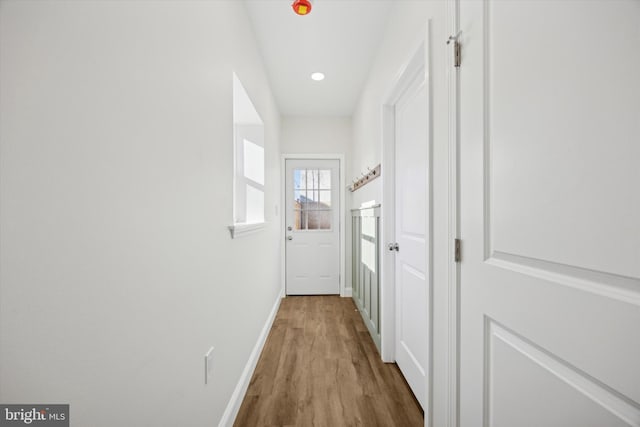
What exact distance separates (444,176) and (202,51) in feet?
3.77

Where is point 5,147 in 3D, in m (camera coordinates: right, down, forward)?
(-0.51, -0.11, 0.48)

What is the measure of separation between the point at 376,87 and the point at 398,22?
693 mm

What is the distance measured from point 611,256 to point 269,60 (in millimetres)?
2917

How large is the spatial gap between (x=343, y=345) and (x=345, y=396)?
74cm

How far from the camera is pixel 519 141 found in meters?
0.82

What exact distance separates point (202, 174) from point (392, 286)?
62.6 inches

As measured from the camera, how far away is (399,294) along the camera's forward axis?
2121 mm

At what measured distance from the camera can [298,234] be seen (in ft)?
14.3

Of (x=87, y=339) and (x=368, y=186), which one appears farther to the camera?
(x=368, y=186)

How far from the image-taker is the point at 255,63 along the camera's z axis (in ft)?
8.06

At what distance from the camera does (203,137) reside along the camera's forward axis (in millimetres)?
1279

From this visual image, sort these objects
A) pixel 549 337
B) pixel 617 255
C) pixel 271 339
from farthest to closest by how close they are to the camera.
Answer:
1. pixel 271 339
2. pixel 549 337
3. pixel 617 255

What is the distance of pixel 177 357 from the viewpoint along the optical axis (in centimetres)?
104

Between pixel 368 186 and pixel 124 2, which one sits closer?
pixel 124 2

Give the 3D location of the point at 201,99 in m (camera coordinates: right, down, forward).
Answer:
(-0.50, -0.48, 1.25)

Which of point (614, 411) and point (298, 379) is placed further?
point (298, 379)

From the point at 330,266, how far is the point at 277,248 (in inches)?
36.5

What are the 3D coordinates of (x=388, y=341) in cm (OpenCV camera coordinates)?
(52, 97, 226)

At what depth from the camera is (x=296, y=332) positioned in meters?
2.91

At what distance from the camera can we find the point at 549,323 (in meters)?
0.71

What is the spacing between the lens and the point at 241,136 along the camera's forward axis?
285 cm

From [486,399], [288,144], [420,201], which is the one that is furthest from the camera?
[288,144]
